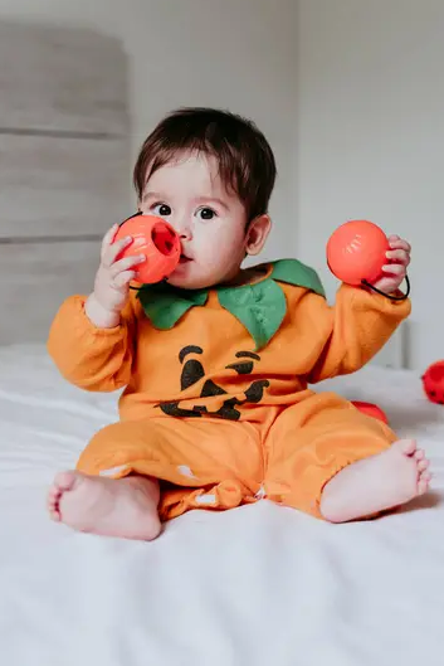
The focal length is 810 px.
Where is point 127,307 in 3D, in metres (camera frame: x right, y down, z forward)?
(-0.13, -0.03, 1.10)

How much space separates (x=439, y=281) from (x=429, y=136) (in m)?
0.40

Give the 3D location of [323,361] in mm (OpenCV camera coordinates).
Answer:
(145, 41, 1162)

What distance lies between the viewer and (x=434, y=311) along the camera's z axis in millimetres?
2261

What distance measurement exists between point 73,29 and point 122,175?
0.43 m

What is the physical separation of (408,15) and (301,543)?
6.05ft

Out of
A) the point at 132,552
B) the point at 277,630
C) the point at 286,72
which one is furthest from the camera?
the point at 286,72

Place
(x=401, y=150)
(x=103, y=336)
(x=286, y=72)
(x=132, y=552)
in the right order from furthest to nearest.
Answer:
(x=286, y=72)
(x=401, y=150)
(x=103, y=336)
(x=132, y=552)

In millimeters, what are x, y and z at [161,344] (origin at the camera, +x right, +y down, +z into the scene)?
(-80, 15, 1081)

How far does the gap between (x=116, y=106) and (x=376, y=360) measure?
1.07m

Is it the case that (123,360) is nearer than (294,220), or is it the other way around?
(123,360)

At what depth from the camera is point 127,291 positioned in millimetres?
987

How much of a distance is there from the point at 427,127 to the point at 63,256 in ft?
3.55

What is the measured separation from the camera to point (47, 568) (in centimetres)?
79

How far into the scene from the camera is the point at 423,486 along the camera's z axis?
0.88 m

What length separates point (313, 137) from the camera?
108 inches

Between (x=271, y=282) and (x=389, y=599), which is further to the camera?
(x=271, y=282)

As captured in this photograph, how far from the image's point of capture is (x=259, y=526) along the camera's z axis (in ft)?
2.89

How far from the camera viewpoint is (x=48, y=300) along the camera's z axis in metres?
2.35

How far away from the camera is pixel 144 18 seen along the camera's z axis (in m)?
2.47

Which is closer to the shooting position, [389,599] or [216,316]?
[389,599]

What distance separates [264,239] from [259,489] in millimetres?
365

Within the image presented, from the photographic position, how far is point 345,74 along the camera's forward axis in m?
2.55
